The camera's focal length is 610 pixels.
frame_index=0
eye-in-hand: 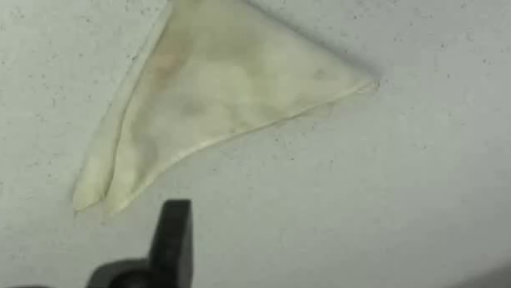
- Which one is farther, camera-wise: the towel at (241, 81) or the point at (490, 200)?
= point at (490, 200)
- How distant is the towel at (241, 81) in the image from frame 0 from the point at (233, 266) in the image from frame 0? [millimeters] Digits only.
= 228
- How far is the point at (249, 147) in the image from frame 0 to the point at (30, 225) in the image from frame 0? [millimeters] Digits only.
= 201
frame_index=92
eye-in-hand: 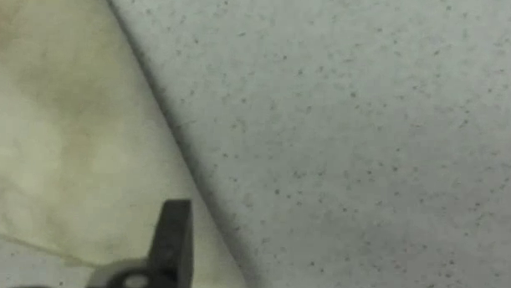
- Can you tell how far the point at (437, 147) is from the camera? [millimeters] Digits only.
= 298
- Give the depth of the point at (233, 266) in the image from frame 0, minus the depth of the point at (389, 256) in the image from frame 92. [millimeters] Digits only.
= 305
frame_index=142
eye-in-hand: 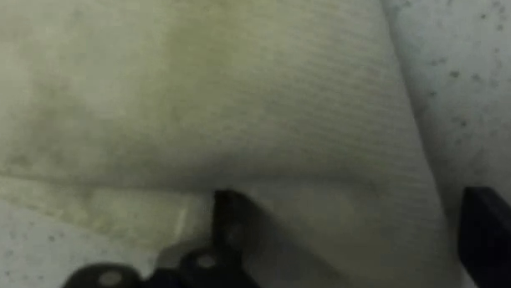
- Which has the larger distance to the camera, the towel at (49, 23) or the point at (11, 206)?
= point at (11, 206)
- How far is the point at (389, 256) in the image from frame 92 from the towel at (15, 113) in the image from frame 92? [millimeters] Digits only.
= 199
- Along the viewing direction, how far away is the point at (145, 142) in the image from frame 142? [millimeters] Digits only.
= 143
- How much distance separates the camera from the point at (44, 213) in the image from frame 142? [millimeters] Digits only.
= 169
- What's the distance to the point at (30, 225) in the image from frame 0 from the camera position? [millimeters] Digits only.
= 524
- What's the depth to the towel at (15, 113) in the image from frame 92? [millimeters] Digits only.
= 270
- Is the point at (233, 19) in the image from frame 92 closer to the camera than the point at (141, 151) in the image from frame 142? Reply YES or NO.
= NO.
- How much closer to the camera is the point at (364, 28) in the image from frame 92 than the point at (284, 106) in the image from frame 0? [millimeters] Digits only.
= 227
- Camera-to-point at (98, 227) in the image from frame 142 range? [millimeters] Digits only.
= 167
